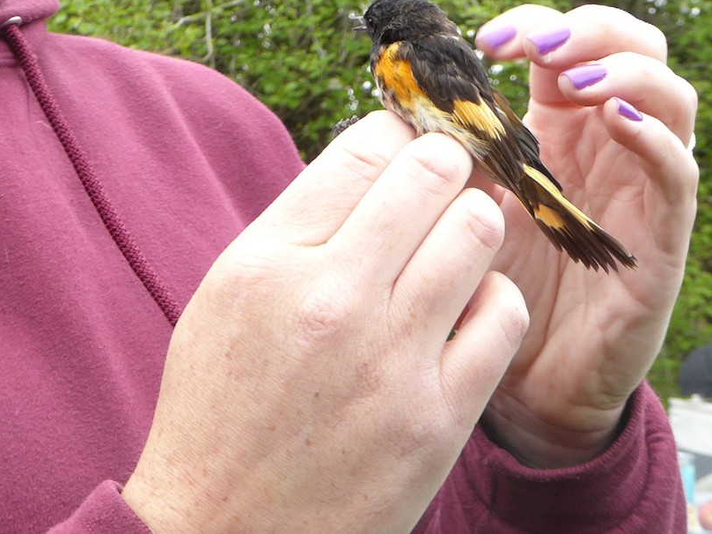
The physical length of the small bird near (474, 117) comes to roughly 0.135 m.
